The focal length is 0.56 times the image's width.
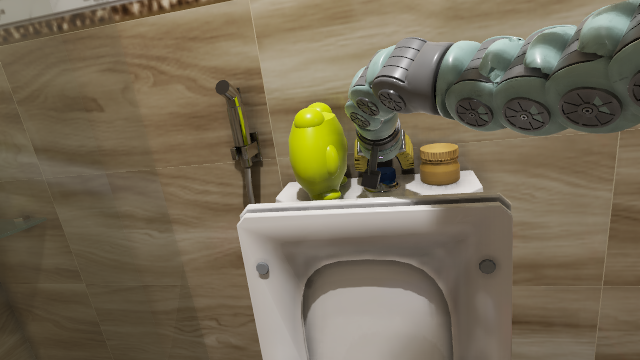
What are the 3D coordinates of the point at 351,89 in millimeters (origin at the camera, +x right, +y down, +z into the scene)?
(39, -112, 448)

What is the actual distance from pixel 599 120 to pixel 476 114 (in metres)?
0.094

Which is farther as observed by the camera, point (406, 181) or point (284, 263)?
point (406, 181)

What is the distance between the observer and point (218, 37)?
0.685 meters

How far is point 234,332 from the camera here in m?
0.916

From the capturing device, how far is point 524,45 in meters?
0.321

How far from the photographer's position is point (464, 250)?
0.455 m

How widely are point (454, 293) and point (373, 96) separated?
0.900ft

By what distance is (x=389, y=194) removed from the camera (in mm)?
602

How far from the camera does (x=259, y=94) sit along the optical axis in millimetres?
704

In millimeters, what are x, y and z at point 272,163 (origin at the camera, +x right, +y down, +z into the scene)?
(-98, -34, 746)

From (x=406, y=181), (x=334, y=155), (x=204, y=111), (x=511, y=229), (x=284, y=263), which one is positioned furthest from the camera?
(x=204, y=111)

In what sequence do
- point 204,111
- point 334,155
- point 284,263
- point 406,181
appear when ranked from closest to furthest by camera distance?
point 284,263
point 334,155
point 406,181
point 204,111

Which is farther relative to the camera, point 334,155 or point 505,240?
point 334,155

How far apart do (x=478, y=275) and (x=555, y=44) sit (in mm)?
286

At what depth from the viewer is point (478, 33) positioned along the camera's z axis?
1.955ft

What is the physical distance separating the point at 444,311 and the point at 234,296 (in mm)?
542

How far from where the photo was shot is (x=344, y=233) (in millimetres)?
483

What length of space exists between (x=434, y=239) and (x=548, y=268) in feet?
1.282

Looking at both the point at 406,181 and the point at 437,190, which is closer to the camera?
the point at 437,190

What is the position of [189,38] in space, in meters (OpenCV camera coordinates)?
(-0.250, -0.272, 0.697)

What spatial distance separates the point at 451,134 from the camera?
65.5cm

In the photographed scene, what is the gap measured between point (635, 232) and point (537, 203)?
0.563 feet
